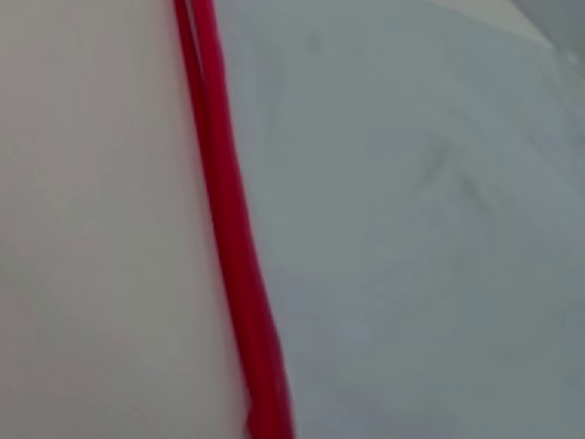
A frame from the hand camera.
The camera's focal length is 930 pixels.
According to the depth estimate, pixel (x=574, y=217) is thirty-nine centimetres from the camera.
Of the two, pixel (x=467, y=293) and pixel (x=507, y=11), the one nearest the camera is pixel (x=467, y=293).
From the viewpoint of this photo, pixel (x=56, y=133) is twenty-six centimetres away.
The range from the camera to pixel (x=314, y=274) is twenty-eight centimetres.
